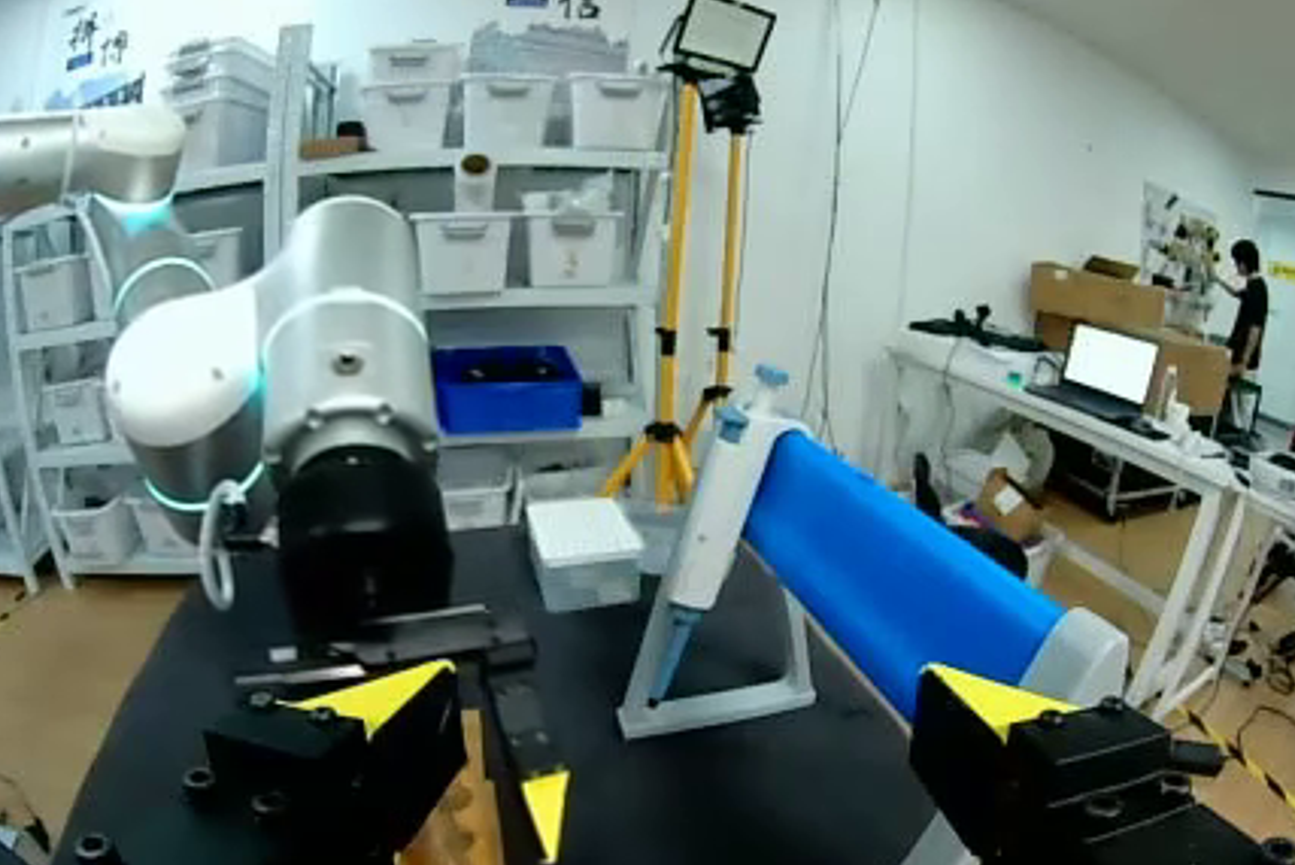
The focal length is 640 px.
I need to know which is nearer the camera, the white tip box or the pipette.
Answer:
Going with the pipette.
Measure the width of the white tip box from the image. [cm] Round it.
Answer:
It measures about 12 centimetres.
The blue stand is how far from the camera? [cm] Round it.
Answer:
Around 25 centimetres.
